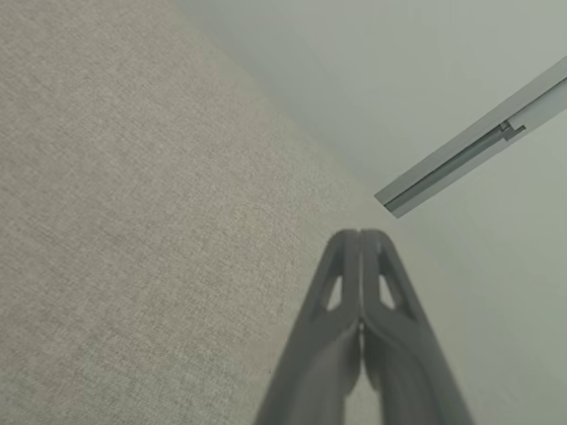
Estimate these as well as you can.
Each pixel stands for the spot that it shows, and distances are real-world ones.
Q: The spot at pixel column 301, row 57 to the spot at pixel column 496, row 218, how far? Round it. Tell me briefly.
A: Approximately 42 cm.
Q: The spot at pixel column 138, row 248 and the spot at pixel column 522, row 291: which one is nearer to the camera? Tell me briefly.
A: The spot at pixel column 138, row 248, I think.
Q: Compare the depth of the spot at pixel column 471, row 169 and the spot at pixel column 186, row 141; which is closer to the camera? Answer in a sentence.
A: It's the spot at pixel column 186, row 141.
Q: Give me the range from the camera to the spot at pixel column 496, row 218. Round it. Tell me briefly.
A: About 80 cm from the camera.
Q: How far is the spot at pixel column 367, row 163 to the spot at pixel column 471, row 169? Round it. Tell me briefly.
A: Looks like 17 cm.
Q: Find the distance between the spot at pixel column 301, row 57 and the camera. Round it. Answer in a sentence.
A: The spot at pixel column 301, row 57 sits about 68 cm away.
